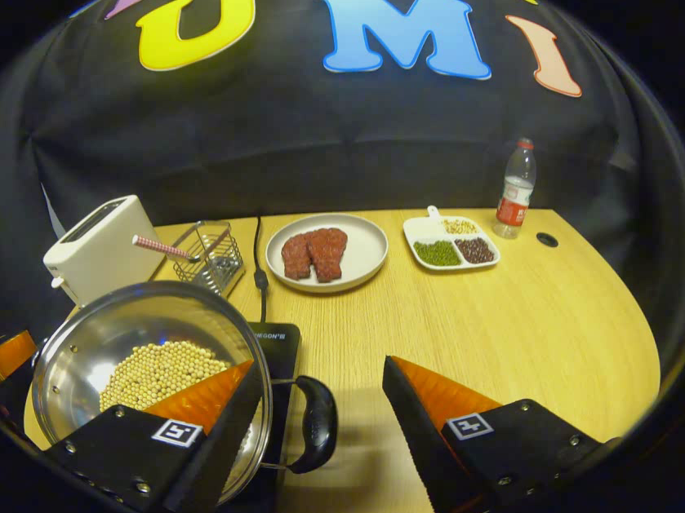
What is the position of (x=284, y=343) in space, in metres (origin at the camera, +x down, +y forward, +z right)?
(0.111, 0.272, -0.063)

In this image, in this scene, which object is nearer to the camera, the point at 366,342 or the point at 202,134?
the point at 366,342

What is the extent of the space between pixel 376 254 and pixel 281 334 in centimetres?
23.0

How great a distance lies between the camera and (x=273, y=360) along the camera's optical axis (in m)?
0.253

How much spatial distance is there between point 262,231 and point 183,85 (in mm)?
431

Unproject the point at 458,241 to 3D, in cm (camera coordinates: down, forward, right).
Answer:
(-3.2, 45.4, 21.7)

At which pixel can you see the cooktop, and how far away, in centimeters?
(280, 341), 27.5 centimeters

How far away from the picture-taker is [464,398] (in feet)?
0.303

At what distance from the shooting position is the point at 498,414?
6.9cm

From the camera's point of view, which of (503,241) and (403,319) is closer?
(403,319)

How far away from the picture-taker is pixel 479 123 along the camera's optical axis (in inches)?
17.50

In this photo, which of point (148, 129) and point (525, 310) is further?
point (148, 129)

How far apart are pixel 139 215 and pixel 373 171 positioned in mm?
492

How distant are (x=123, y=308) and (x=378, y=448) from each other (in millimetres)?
327

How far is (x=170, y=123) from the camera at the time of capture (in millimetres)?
423

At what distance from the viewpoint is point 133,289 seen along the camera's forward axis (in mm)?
221

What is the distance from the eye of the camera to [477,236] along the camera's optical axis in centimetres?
46.2

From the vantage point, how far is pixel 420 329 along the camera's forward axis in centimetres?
32.1
